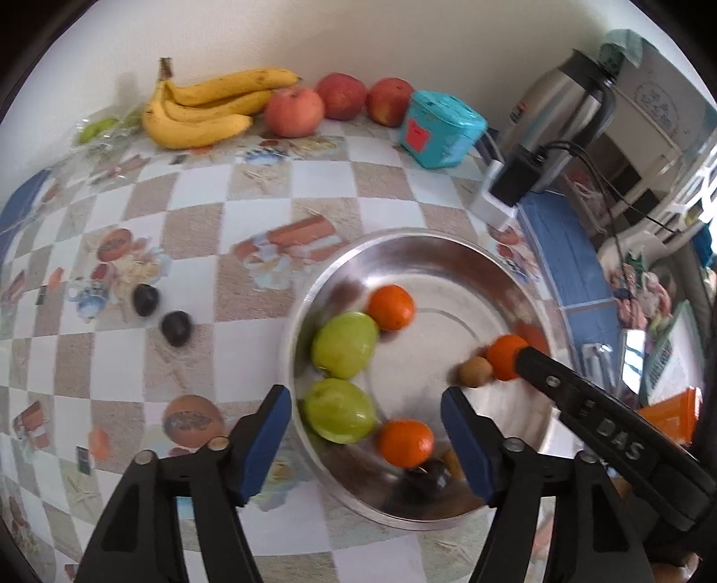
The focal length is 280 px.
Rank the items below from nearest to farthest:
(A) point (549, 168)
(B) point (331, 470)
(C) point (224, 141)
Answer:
1. (B) point (331, 470)
2. (C) point (224, 141)
3. (A) point (549, 168)

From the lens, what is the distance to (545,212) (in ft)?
1.139

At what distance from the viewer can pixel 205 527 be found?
0.039 metres

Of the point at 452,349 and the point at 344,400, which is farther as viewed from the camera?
the point at 452,349

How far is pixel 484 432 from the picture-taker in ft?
0.265

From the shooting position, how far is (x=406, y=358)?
0.215 m

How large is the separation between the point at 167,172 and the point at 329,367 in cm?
29.3

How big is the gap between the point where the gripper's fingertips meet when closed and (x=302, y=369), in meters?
0.061

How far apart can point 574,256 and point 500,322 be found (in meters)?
0.236

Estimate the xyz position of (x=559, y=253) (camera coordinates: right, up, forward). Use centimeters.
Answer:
(28.3, 9.1, 31.7)

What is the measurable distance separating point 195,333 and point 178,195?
157mm

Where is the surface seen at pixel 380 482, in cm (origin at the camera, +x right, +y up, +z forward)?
(1.2, -11.7, 17.0)

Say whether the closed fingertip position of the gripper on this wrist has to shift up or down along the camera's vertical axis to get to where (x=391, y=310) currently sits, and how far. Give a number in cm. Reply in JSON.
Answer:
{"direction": "up", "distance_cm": 3.9}

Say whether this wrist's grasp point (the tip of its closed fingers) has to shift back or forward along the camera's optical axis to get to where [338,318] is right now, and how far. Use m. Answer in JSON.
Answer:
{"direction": "forward", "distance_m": 0.053}

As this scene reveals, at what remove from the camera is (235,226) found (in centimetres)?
22.3

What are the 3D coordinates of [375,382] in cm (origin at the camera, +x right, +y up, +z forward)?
(0.9, -5.0, 20.3)

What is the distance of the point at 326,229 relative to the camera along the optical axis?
0.791 feet

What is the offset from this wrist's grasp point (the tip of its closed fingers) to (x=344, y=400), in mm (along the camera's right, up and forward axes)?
(-11, -14, 25)

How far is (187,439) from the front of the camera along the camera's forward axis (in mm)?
157

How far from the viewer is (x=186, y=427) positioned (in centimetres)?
16.0

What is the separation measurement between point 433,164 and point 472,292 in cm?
17.8

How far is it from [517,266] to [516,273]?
13 mm

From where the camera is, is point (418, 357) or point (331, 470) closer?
point (331, 470)

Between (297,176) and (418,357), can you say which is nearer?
(418,357)

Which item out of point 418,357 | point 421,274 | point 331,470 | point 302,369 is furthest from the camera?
point 421,274

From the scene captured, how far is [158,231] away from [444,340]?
0.947ft

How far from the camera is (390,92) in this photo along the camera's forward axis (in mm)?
286
